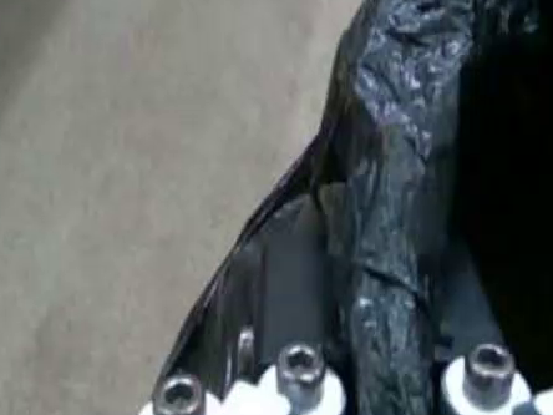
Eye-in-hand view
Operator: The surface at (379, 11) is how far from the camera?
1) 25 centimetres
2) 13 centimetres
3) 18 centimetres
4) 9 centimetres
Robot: 2)
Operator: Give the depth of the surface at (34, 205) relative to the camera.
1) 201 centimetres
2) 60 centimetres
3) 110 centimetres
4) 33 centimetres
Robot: 2)
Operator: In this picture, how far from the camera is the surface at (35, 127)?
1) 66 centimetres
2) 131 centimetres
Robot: 1)
